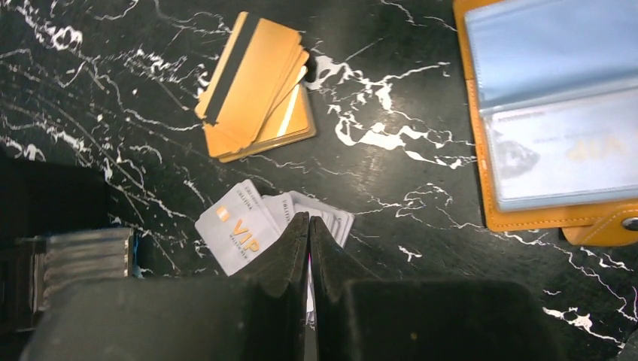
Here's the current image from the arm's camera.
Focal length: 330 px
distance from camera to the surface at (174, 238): 28.9 cm
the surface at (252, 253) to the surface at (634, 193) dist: 23.6 cm
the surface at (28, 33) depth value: 35.0 cm
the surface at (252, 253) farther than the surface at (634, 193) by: 6.5 cm
